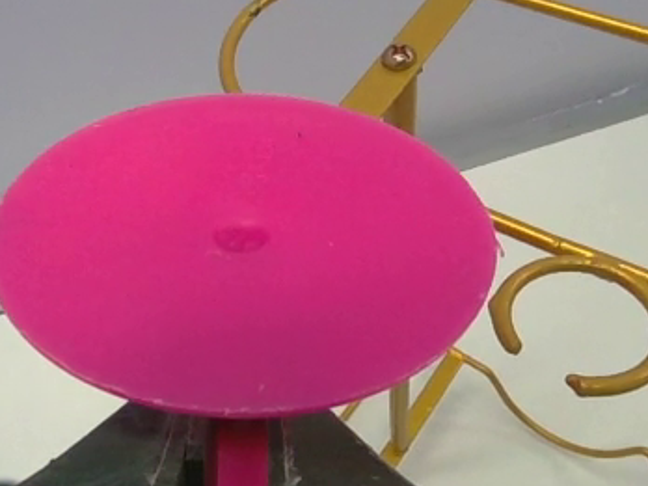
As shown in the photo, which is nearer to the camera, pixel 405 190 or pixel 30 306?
pixel 30 306

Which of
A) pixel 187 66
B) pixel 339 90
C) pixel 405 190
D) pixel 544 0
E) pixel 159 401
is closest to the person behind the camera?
pixel 159 401

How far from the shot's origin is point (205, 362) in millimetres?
90

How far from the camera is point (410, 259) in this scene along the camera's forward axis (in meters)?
0.106

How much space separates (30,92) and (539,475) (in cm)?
41.5

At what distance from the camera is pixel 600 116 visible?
0.677 meters

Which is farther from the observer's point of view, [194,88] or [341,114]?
[194,88]

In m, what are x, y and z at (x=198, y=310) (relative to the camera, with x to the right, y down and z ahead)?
(-0.017, 0.009, 0.097)

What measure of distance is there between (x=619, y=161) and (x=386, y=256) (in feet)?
1.914

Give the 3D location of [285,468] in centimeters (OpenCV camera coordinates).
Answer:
(-0.4, 2.6, 8.2)

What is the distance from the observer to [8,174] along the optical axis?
52.4cm

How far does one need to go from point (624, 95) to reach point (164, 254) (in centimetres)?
67.4

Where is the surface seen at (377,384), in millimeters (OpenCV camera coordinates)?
(6, 17, 90)

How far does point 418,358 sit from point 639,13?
621 mm

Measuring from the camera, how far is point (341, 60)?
1.810 feet

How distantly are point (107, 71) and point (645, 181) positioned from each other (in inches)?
17.13

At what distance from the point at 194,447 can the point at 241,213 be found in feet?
0.126

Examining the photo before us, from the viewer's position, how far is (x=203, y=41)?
0.497 m

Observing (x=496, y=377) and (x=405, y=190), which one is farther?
(x=496, y=377)

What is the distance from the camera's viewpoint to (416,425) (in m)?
0.442

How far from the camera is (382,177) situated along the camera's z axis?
11.9 centimetres

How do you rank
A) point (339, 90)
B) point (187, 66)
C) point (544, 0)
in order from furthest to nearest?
1. point (339, 90)
2. point (187, 66)
3. point (544, 0)

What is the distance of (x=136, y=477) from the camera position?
0.250ft
